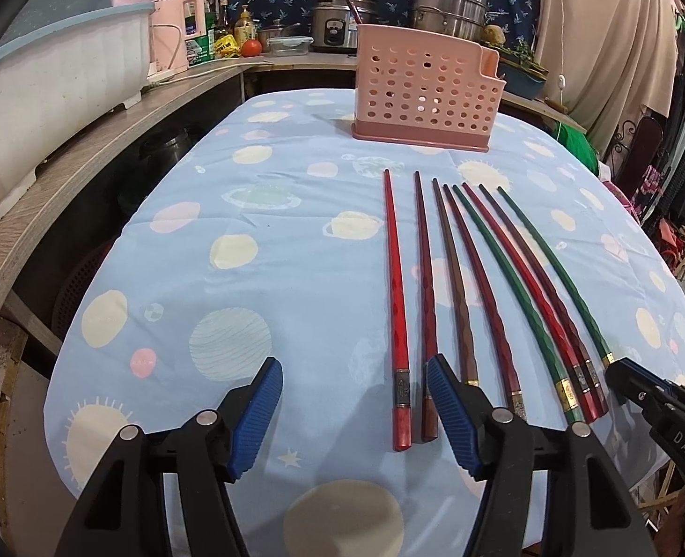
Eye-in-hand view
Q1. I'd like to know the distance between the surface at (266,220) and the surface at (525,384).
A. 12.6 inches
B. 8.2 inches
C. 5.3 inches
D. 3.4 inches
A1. B. 8.2 inches

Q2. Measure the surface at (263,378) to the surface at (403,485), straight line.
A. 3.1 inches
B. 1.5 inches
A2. A. 3.1 inches

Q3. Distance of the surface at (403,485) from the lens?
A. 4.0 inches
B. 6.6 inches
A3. A. 4.0 inches

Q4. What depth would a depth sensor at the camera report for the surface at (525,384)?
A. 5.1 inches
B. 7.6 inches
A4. A. 5.1 inches

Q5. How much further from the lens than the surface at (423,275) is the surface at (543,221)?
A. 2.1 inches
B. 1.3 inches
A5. A. 2.1 inches

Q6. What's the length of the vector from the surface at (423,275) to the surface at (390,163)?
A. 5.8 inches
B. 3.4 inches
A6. A. 5.8 inches

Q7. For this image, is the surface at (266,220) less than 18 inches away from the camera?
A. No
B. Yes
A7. B. Yes

